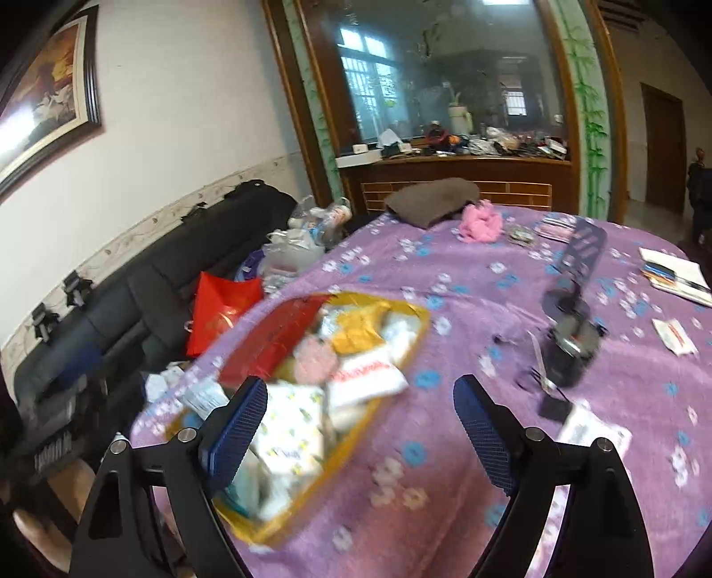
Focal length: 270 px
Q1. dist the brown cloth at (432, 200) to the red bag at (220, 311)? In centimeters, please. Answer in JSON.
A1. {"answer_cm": 69.8}

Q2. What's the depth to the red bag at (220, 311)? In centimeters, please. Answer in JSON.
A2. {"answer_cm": 79.8}

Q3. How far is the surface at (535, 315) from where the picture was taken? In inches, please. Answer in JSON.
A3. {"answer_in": 11.8}

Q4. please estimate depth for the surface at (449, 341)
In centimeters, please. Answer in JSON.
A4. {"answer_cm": 30.7}

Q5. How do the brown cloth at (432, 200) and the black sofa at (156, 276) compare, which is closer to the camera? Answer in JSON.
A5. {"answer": "brown cloth"}

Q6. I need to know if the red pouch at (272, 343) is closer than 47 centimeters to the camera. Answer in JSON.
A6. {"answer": true}

